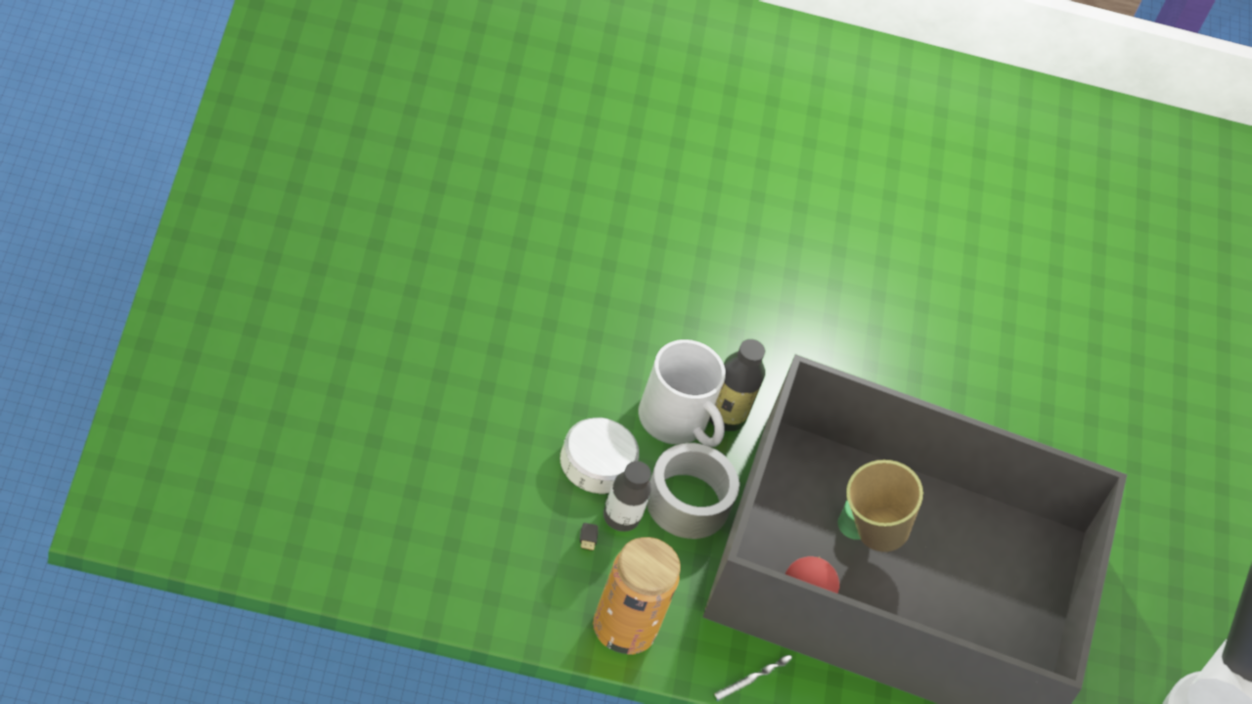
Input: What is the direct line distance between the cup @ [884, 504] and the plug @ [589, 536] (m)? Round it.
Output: 0.3 m
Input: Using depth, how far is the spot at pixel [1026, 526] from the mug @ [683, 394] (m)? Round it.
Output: 0.4 m
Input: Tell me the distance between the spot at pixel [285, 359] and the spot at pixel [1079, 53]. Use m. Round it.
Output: 1.2 m
